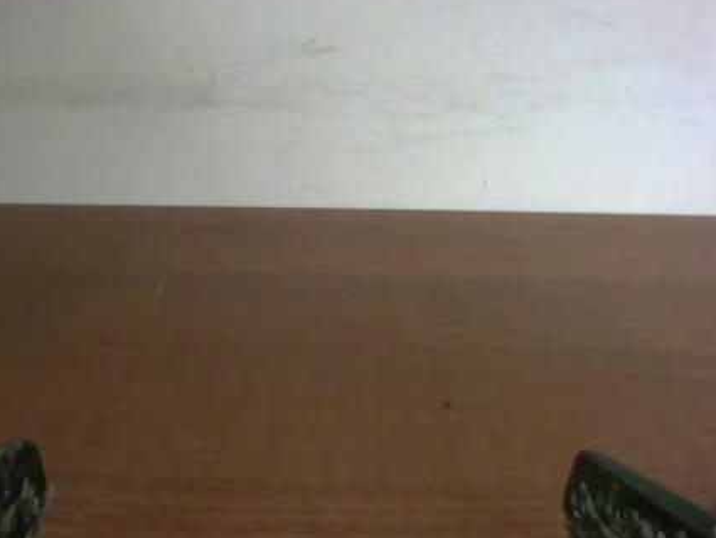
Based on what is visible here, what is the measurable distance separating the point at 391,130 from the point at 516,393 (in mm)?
317

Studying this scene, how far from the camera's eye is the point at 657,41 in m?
0.544

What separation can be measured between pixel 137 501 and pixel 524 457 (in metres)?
0.229

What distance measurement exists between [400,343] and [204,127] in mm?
333

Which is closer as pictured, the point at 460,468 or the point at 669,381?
the point at 460,468

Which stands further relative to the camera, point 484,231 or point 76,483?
point 484,231

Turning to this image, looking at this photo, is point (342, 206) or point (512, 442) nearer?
point (512, 442)

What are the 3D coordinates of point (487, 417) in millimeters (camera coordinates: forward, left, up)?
(367, -85, -98)

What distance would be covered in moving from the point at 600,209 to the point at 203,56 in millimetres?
459

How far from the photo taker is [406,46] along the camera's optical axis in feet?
1.809

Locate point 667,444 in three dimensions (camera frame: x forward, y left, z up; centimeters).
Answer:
(35.6, -19.5, -11.1)

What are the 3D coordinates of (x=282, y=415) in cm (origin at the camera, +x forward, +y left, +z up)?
(35.7, 5.1, -9.7)

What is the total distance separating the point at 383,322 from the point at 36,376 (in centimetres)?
26.9

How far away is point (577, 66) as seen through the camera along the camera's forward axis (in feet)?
1.825

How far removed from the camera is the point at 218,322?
0.447 metres

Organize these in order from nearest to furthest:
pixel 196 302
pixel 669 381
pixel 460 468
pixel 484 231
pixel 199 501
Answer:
pixel 199 501, pixel 460 468, pixel 669 381, pixel 196 302, pixel 484 231

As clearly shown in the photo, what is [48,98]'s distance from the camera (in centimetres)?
58.2

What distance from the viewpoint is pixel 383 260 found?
565 mm

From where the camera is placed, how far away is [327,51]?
1.822 ft

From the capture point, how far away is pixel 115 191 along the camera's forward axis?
631 millimetres

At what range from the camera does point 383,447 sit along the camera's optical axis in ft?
1.106

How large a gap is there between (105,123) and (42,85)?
7.6 centimetres

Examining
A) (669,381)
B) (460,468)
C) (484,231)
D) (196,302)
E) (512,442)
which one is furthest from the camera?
(484,231)
